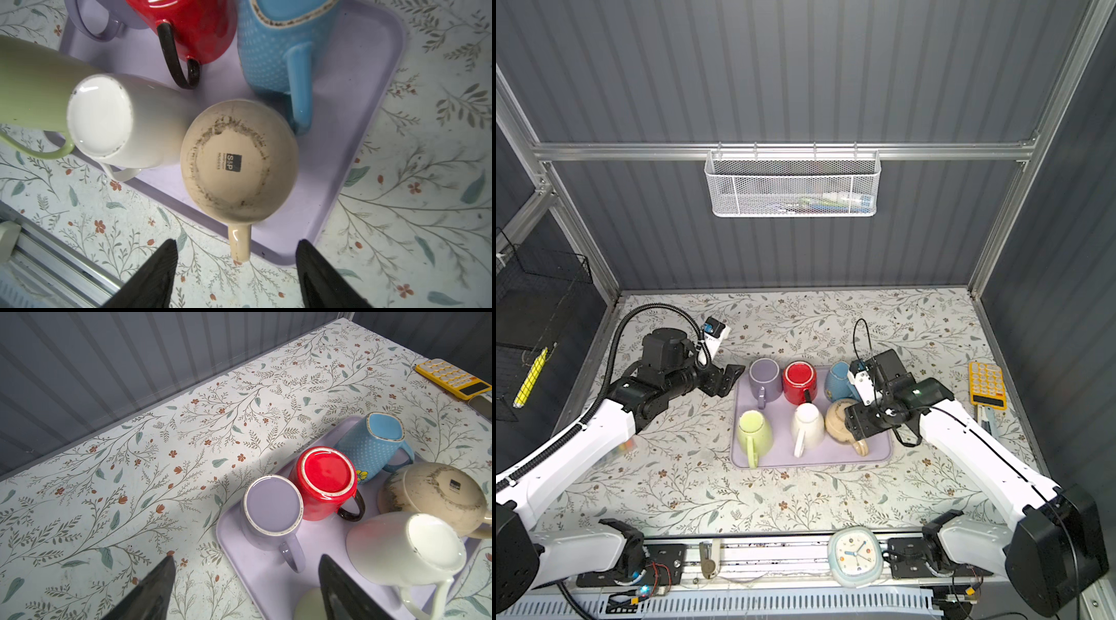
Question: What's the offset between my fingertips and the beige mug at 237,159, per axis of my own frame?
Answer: Right: 0.1 centimeters, up: 3.1 centimeters, forward: 3.8 centimeters.

